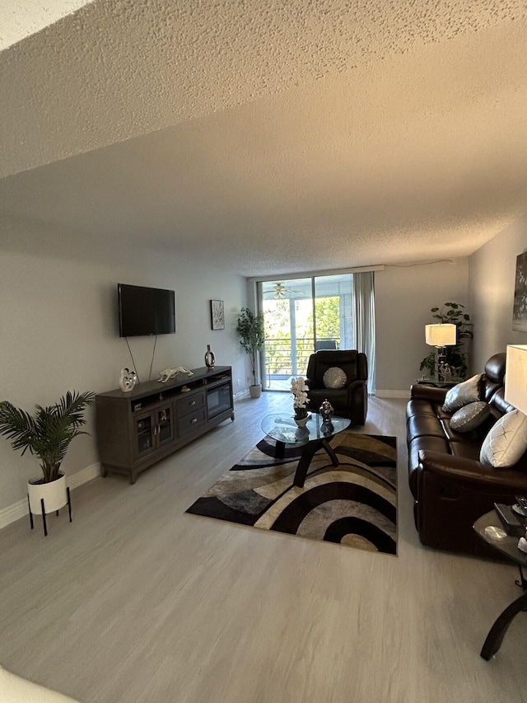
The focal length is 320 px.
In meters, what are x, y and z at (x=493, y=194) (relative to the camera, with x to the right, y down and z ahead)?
(1.75, -1.19, 2.44)

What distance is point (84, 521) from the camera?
7.97 ft

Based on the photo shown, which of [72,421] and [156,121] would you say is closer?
[156,121]

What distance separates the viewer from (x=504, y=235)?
345 cm

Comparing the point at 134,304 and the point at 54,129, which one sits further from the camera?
the point at 134,304

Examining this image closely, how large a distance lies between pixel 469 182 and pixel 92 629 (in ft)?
11.2

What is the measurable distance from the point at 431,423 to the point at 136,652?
2752 mm

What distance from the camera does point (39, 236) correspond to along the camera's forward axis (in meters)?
2.71

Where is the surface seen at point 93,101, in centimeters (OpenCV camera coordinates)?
(-48, -71, 91)

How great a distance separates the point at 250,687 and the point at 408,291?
5475mm

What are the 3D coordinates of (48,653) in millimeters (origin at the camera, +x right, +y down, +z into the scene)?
(-968, 1364, 1451)

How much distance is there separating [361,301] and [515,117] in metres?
4.41

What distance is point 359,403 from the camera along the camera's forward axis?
4133 mm

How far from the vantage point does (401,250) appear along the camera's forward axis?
447cm

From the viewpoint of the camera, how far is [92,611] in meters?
1.66

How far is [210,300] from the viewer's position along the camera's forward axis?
204 inches

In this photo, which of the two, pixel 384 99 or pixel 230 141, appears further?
pixel 230 141

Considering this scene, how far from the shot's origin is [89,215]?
259cm

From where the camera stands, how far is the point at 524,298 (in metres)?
2.81

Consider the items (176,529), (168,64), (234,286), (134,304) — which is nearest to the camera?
(168,64)

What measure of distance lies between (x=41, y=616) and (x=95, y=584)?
259 mm

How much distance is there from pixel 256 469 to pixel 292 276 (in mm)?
4083

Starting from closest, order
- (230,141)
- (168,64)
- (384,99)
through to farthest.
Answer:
1. (168,64)
2. (384,99)
3. (230,141)
